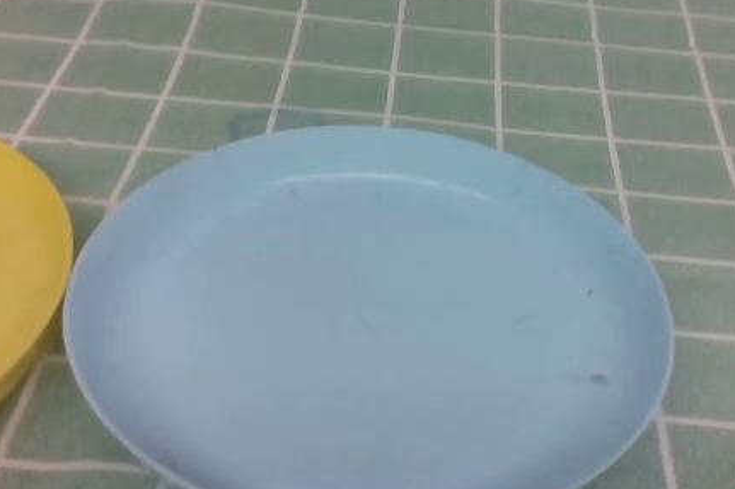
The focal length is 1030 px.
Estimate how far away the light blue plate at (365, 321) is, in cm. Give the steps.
Real span ≈ 19.0 cm
Edge pixels: (68, 350), (668, 313)
Span in the image = √((668 - 68)² + (350 - 313)²) = 601 px
Distance = focal length · real span / span in the image = 1030 · 19.0 / 601 = 32.6 cm
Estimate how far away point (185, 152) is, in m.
0.420
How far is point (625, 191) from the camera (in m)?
0.424
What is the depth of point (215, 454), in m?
0.294
